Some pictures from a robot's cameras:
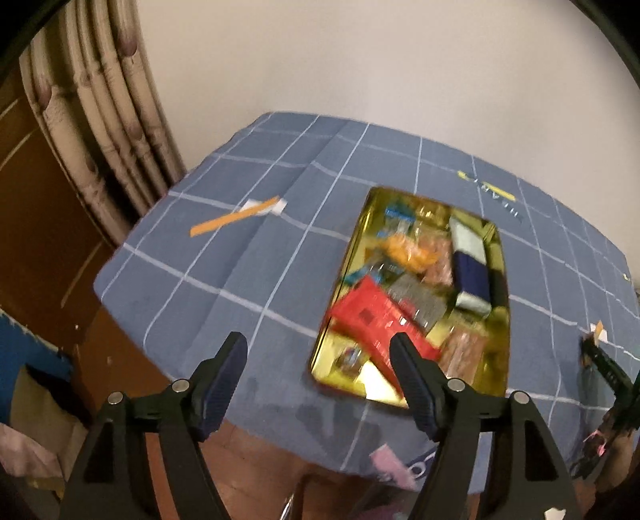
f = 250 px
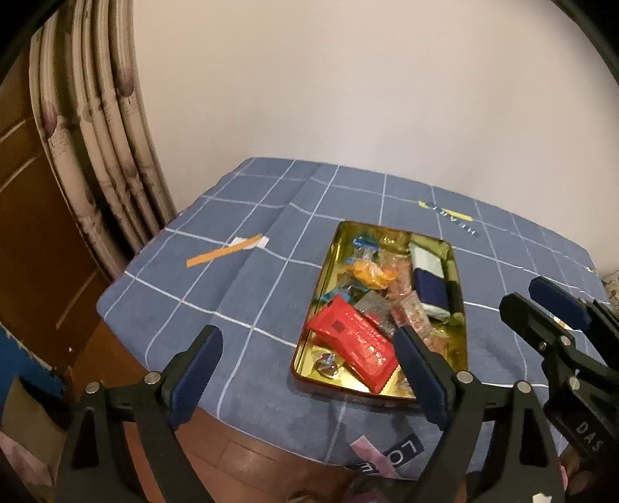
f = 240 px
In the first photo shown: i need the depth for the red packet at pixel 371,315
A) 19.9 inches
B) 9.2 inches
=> B
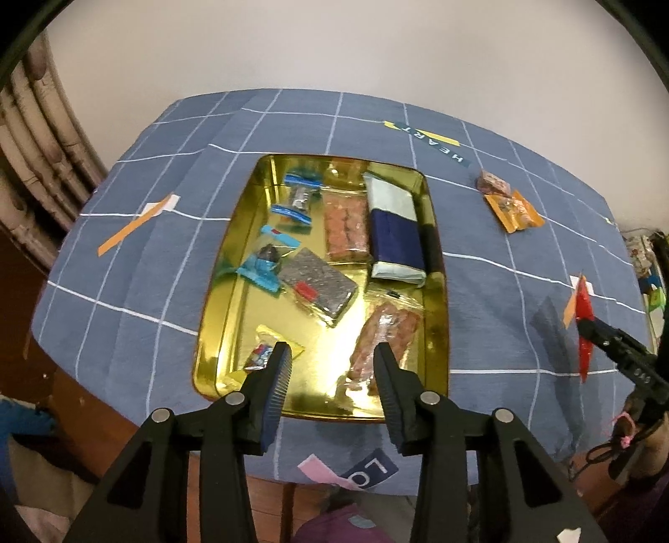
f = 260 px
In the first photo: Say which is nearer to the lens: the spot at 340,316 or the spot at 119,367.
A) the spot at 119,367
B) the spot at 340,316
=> B
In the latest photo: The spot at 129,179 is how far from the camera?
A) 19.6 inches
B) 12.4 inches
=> B
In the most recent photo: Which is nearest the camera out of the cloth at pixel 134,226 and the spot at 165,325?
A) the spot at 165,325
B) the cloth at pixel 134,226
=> A
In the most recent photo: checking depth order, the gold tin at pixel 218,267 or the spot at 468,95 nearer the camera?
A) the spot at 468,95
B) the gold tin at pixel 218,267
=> B
